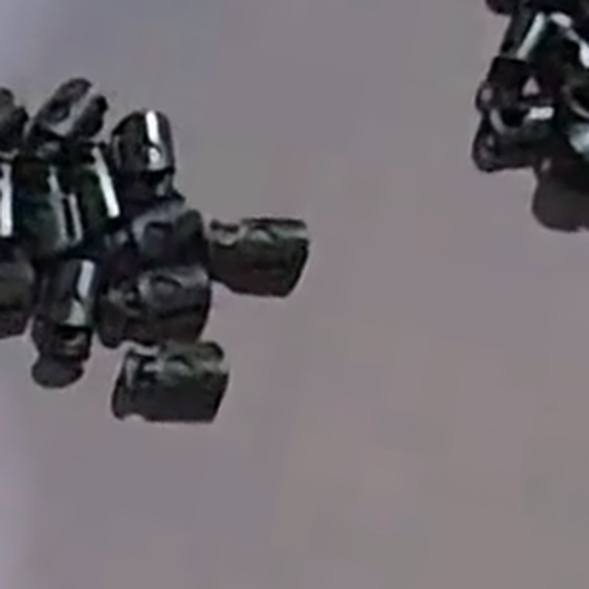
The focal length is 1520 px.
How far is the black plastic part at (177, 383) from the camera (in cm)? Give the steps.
Endpoints: (115, 383), (228, 382)
Actual span ≈ 2.3 cm
Span in pixels = sqrt((228 - 115)^2 + (383 - 382)^2) = 113 px
Distance from the camera = focal length * actual span / span in pixels = 1520 * 2.3 / 113 = 30.9 cm
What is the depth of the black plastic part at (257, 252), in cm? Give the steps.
Endpoints: (207, 255), (309, 255)
Actual span ≈ 2.1 cm
Span in pixels = 309 - 207 = 102 px
Distance from the camera = focal length * actual span / span in pixels = 1520 * 2.1 / 102 = 31.3 cm
